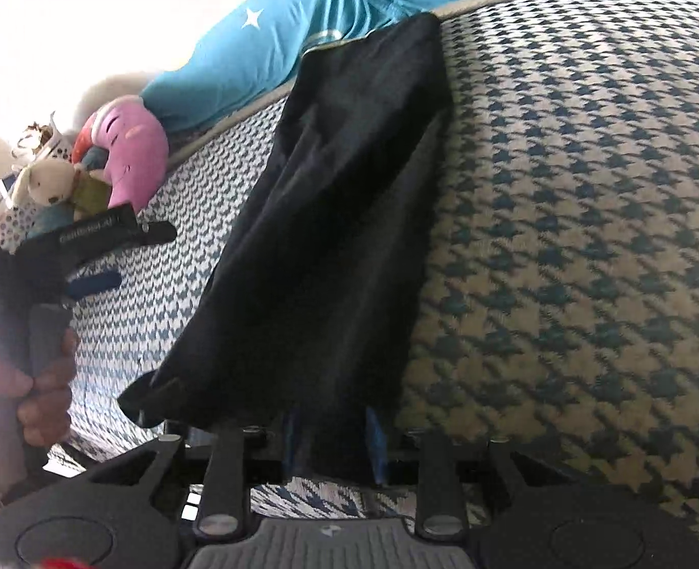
Q: what is distance of pixel (54, 363) to the camera
Tell me briefly.
A: The depth is 19.1 cm.
Q: Okay, pixel (374, 208) versus pixel (85, 97): which one's closer to the camera? Tell me briefly.
A: Pixel (374, 208), it seems.
Q: Ranking pixel (583, 87) and pixel (155, 81) by distance from the camera, which comes out farther? Tell me briefly.
A: Pixel (155, 81), it's more distant.
